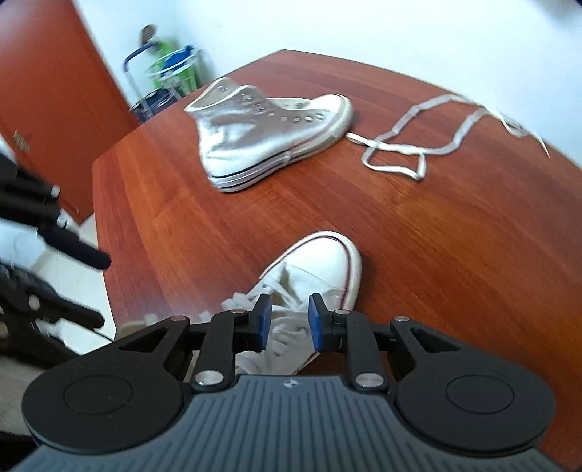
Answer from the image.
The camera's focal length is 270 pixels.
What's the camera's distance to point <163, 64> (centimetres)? Roughly 126.0 centimetres
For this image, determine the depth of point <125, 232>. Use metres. Roughly 0.386 metres
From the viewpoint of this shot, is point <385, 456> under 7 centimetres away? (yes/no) Yes
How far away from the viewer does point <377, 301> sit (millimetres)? Roughly 241 millimetres
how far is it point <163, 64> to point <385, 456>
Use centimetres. Roughly 179.4 centimetres
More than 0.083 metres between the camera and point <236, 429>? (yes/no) No
